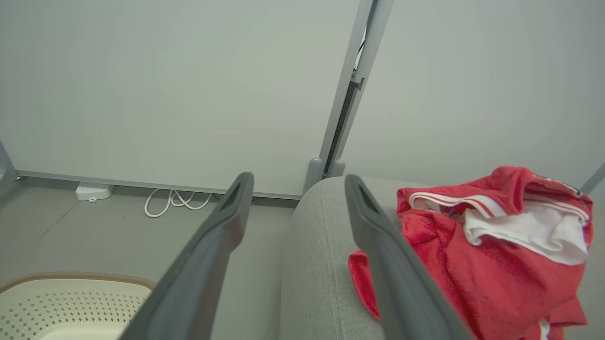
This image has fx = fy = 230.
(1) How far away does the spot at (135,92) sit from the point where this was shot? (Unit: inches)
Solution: 22.4 inches
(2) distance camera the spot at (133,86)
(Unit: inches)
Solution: 22.1 inches
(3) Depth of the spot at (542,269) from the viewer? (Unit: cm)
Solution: 18.2 centimeters
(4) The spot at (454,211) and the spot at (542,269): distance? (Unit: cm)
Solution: 9.0 centimeters
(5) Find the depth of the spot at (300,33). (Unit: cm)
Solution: 53.6 centimeters
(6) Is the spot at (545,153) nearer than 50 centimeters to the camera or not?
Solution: no
